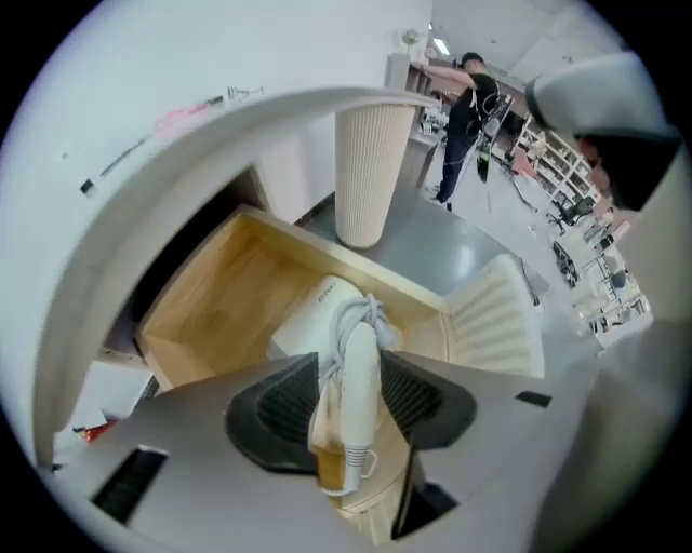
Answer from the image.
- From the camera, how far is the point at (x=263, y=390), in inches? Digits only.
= 1.9
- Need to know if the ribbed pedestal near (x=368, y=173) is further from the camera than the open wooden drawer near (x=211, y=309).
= Yes.
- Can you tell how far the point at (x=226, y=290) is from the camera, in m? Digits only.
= 0.214
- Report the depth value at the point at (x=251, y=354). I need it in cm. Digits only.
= 20.0
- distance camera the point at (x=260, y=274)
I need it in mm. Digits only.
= 243
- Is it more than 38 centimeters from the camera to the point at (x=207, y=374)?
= No.
